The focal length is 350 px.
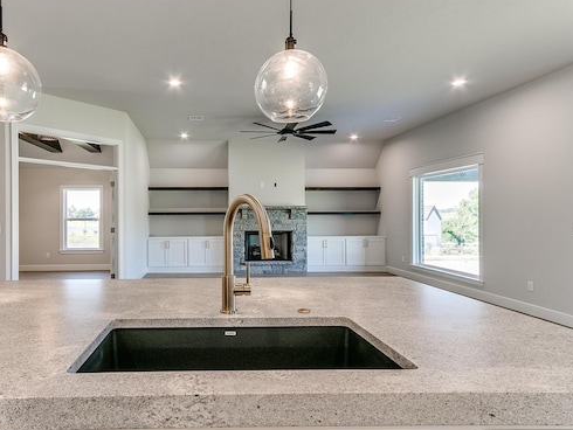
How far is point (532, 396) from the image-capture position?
25.7 inches

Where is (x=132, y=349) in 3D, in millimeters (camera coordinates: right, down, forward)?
(-495, 433, 1078)

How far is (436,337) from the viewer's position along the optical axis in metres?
0.94

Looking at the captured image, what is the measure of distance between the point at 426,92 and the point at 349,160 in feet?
11.8

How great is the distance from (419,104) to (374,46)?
2217 mm

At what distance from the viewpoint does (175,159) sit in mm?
7651

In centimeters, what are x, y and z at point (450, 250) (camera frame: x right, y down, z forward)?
(277, 61, 611)

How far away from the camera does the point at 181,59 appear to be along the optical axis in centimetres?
345

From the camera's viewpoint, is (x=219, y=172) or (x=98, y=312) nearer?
(x=98, y=312)

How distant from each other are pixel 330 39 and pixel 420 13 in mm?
745

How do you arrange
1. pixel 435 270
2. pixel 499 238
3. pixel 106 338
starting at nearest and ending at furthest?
pixel 106 338 → pixel 499 238 → pixel 435 270

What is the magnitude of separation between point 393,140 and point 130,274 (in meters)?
5.88

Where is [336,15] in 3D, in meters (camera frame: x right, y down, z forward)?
(0.39, -1.59, 2.77)

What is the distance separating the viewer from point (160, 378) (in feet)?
2.19

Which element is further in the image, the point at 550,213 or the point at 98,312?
the point at 550,213

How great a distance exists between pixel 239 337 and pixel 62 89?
4528 mm

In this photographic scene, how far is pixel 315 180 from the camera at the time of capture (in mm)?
8363

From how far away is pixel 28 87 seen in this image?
5.18 ft

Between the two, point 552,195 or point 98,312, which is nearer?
point 98,312

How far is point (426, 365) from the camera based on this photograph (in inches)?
29.9

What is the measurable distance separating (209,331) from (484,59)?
13.0 feet

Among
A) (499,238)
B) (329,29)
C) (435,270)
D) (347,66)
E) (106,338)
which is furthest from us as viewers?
(435,270)

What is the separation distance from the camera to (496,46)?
3.41 metres
